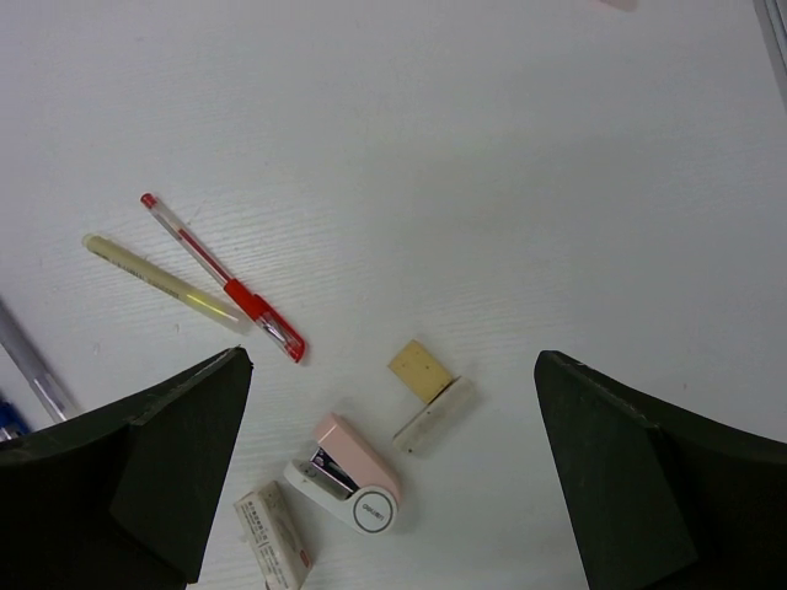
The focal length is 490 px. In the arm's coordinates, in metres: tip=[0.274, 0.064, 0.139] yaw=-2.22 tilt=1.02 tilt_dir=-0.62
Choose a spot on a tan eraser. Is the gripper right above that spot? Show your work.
Tan eraser: at (419, 371)
Spot straight below the gripper: (405, 366)
Offset right in the image ≈ 0.008 m
Offset up in the image ≈ -0.003 m
Image right, in the arm's axes = (cos(yaw), sin(yaw)) = (cos(-2.22), sin(-2.22)) = (-0.605, -0.797)
Image up, in the arm's axes = (-sin(yaw), cos(yaw)) = (0.797, -0.605)
Move = offset right × image right + offset up × image up = 0.008 × (-0.605, -0.797) + (-0.003) × (0.797, -0.605) = (-0.007, -0.005) m
New position = tip + move = (0.274, 0.064) + (-0.007, -0.005) = (0.267, 0.059) m
Length of the move = √((-0.007)² + (-0.005)²) = 0.009 m
Lined up (within 0.02 m)? 0.009 < 0.02, so yes
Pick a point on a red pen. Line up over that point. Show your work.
Red pen: at (221, 282)
Spot straight below the gripper: (405, 366)
Offset right in the image ≈ -0.113 m
Offset up in the image ≈ 0.051 m
Image right, in the arm's axes = (cos(yaw), sin(yaw)) = (cos(-2.22), sin(-2.22)) = (-0.605, -0.797)
Image up, in the arm's axes = (-sin(yaw), cos(yaw)) = (0.797, -0.605)
Move = offset right × image right + offset up × image up = -0.113 × (-0.605, -0.797) + 0.051 × (0.797, -0.605) = (0.109, 0.059) m
New position = tip + move = (0.274, 0.064) + (0.109, 0.059) = (0.383, 0.123) m
Length of the move = √(0.109² + 0.059²) = 0.124 m
Lined up already (within 0.02 m)? 0.124 ≥ 0.02, so no
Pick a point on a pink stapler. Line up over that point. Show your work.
Pink stapler: at (349, 486)
Spot straight below the gripper: (405, 366)
Offset right in the image ≈ -0.030 m
Offset up in the image ≈ -0.064 m
Image right, in the arm's axes = (cos(yaw), sin(yaw)) = (cos(-2.22), sin(-2.22)) = (-0.605, -0.797)
Image up, in the arm's axes = (-sin(yaw), cos(yaw)) = (0.797, -0.605)
Move = offset right × image right + offset up × image up = -0.030 × (-0.605, -0.797) + (-0.064) × (0.797, -0.605) = (-0.033, 0.063) m
New position = tip + move = (0.274, 0.064) + (-0.033, 0.063) = (0.241, 0.127) m
Length of the move = √((-0.033)² + 0.063²) = 0.071 m
Lined up already (within 0.02 m)? 0.071 ≥ 0.02, so no
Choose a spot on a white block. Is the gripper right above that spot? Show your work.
White block: at (431, 423)
Spot straight below the gripper: (405, 366)
Offset right in the image ≈ 0.014 m
Offset up in the image ≈ -0.031 m
Image right, in the arm's axes = (cos(yaw), sin(yaw)) = (cos(-2.22), sin(-2.22)) = (-0.605, -0.797)
Image up, in the arm's axes = (-sin(yaw), cos(yaw)) = (0.797, -0.605)
Move = offset right × image right + offset up × image up = 0.014 × (-0.605, -0.797) + (-0.031) × (0.797, -0.605) = (-0.033, 0.008) m
New position = tip + move = (0.274, 0.064) + (-0.033, 0.008) = (0.241, 0.072) m
Length of the move = √((-0.033)² + 0.008²) = 0.034 m
Lined up (within 0.02 m)? 0.034 ≥ 0.02, so no
